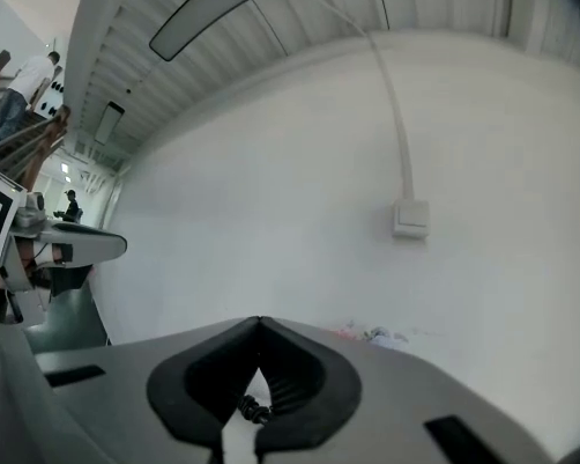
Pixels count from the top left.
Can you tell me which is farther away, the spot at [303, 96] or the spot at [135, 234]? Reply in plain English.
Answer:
The spot at [135, 234] is the more distant one.
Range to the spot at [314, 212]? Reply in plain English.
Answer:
I'd estimate 55.2 centimeters.
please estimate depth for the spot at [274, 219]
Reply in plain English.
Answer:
Maybe 60.4 centimeters.
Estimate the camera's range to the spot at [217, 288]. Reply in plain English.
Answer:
It's 61.1 centimeters away.
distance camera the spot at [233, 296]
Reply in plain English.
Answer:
Approximately 57.4 centimeters.
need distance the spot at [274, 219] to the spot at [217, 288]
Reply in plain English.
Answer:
About 34.3 centimeters apart.
